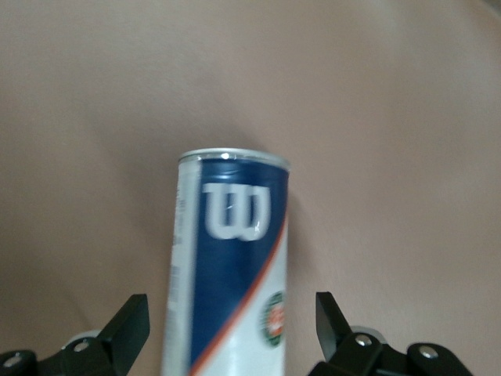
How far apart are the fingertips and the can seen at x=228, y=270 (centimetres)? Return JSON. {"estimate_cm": 2.3}
